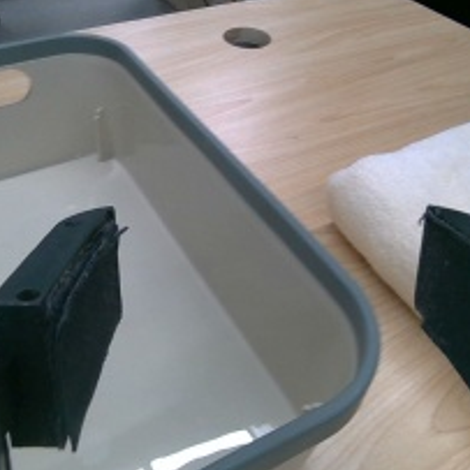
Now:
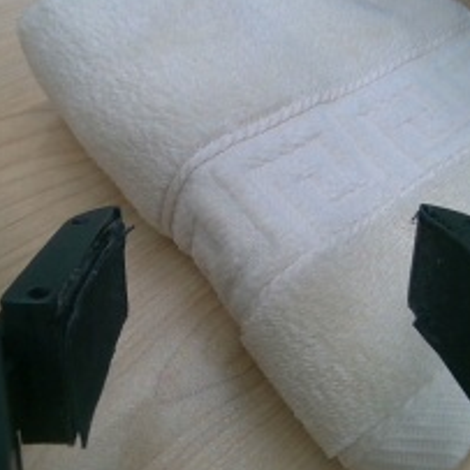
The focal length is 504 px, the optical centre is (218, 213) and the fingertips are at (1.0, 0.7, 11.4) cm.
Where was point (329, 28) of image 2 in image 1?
out of view
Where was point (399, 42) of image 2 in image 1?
out of view
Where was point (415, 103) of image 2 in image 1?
out of view
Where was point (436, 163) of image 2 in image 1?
out of view
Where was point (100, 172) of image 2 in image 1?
[376, 275]
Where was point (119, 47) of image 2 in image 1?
[410, 206]
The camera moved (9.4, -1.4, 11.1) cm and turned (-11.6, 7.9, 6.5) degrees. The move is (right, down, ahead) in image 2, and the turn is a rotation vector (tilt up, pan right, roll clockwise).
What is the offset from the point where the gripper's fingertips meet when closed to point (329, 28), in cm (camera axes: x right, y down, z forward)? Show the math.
In image 1: out of view, so can't triangulate
Estimated depth ≈ 18.9 cm
Right of the camera = (x - centre x) * depth / focal length = (329 - 218) * 18.9 / 504 = 4.2 cm
Down from the camera = (y - centre y) * depth / focal length = (28 - 213) * 18.9 / 504 = -6.9 cm
Offset = (right, down, depth) - fingertips = (4.2, -6.9, 18.9) - (1.0, 0.7, 11.4) = (3.2, -7.6, 7.5) cm
Would the fingertips close on that exact spot? no
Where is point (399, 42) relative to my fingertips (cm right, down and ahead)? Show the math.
In image 1: out of view, so can't triangulate
Estimated depth ≈ 19.2 cm
Right of the camera = (x - centre x) * depth / focal length = (399 - 218) * 19.2 / 504 = 6.9 cm
Down from the camera = (y - centre y) * depth / focal length = (42 - 213) * 19.2 / 504 = -6.5 cm
Offset = (right, down, depth) - fingertips = (6.9, -6.5, 19.2) - (1.0, 0.7, 11.4) = (5.9, -7.2, 7.8) cm
Would the fingertips close on that exact spot? no
